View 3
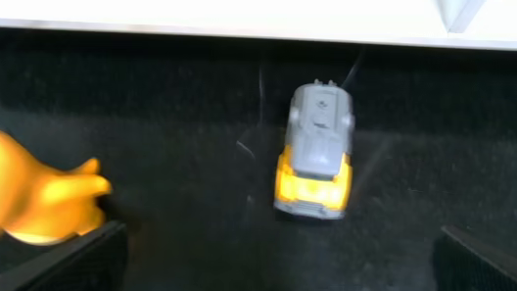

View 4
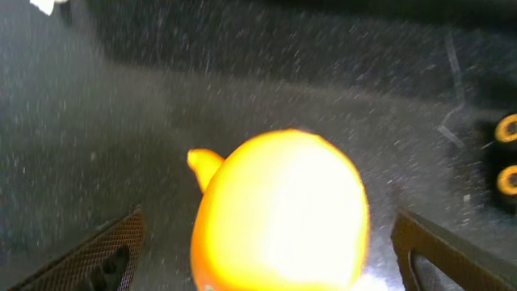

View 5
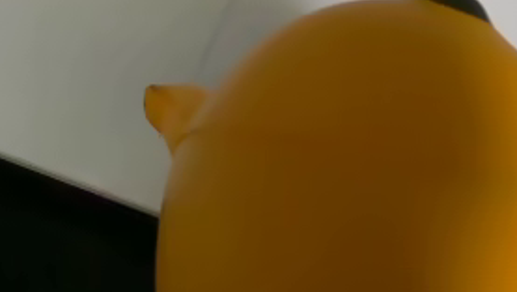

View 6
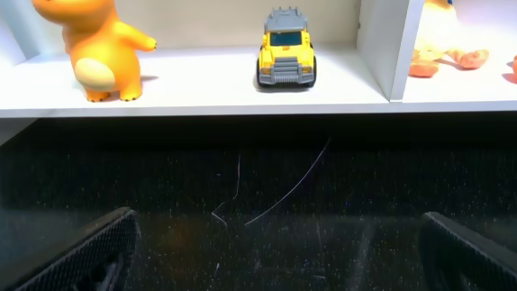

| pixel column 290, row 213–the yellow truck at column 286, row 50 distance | 171 millimetres |
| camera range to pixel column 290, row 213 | 301 millimetres |
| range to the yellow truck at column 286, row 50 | 306 millimetres |
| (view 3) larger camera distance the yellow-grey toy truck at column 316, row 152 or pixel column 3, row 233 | pixel column 3, row 233 |
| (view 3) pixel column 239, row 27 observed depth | 282 millimetres |
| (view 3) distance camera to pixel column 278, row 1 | 293 millimetres |
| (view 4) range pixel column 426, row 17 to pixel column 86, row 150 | 349 millimetres |
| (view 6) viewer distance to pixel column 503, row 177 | 327 millimetres |
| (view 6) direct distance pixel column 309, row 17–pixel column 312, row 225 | 317 millimetres |
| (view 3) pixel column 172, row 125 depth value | 340 millimetres |
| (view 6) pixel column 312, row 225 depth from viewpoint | 286 millimetres |
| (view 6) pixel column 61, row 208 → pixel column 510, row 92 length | 497 millimetres |
